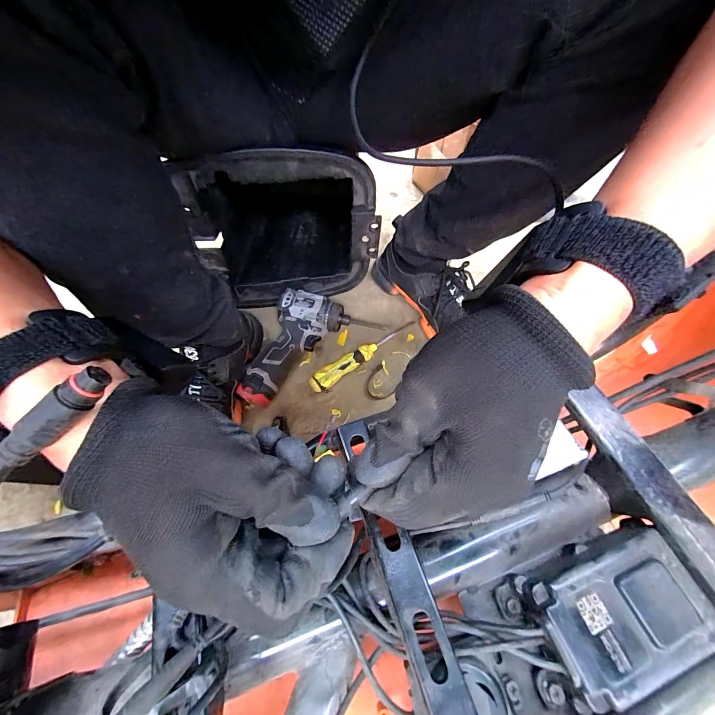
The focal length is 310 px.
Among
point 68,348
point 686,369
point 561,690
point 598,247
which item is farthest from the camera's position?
point 686,369

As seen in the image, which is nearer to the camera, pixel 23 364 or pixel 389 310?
pixel 23 364

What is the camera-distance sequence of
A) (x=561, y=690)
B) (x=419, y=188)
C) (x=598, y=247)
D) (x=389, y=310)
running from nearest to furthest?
(x=598, y=247) → (x=561, y=690) → (x=389, y=310) → (x=419, y=188)

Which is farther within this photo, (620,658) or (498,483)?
(620,658)

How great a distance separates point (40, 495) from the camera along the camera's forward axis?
0.426 meters

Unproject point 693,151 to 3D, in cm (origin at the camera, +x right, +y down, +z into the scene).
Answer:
(12.3, -7.5, 11.4)

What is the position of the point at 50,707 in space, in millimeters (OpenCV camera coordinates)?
(-160, 183, 162)

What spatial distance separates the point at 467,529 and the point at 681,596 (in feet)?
0.379

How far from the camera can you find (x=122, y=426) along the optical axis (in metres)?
0.127

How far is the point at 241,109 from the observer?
0.330 meters

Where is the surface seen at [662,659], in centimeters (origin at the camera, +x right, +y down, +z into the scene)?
(16.2, 16.1, 16.6)

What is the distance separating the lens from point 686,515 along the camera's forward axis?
0.192 metres

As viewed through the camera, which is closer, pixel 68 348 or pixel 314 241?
pixel 68 348

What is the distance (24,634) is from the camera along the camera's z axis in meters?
0.163

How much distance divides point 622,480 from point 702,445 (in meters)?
0.057

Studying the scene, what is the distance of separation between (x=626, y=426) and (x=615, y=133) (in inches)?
8.17

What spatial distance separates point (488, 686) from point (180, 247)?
0.366m

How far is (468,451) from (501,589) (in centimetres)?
14.0

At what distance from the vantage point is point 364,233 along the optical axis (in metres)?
0.462

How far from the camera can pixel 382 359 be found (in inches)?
20.17

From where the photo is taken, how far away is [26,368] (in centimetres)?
13.6

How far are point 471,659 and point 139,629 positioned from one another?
0.193m

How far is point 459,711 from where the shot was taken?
15.0cm
